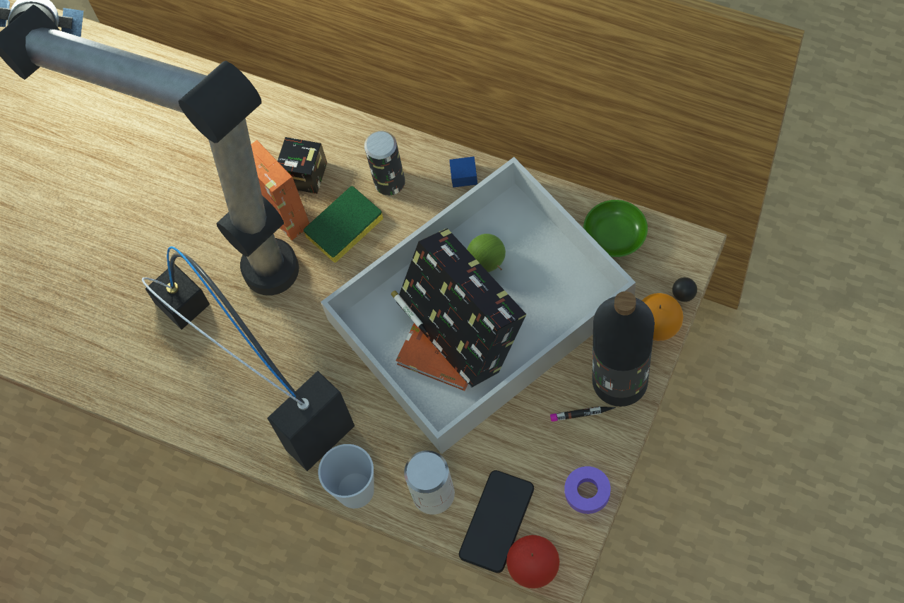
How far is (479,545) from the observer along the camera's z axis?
2253 millimetres

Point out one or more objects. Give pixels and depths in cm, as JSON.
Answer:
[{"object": "can", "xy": [429, 482], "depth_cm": 218.1}]

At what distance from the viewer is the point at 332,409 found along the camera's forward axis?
2.238 meters

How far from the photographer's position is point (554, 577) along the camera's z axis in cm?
219.8

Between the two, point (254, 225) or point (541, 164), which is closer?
point (254, 225)

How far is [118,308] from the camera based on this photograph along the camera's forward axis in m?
2.474

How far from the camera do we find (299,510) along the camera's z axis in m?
3.240

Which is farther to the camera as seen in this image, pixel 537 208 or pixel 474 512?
pixel 537 208

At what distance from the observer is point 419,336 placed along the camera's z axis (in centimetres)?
238.7

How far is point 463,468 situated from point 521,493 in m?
0.101

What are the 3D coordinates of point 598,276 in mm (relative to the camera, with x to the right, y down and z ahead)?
(239, -41, 2423)

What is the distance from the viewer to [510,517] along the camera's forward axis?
89.22 inches

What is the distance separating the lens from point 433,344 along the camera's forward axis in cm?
237.9

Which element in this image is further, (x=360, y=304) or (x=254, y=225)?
(x=360, y=304)

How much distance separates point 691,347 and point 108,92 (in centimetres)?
141.3

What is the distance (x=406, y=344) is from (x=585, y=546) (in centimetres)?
43.1

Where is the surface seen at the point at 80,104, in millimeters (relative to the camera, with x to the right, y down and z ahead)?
(-662, -351, 2644)

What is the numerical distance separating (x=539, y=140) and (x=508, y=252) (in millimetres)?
627
